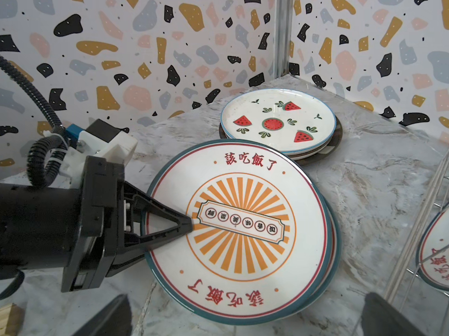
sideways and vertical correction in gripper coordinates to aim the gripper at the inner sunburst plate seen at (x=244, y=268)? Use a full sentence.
The sideways and vertical offset from the gripper's axis to the inner sunburst plate seen at (x=244, y=268) is 0.1 centimeters to the left and 10.8 centimeters down.
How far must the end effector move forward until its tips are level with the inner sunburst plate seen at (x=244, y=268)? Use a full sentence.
The forward distance from the fingertips along the tool axis to the inner sunburst plate seen at (x=244, y=268) is 11.5 centimeters.
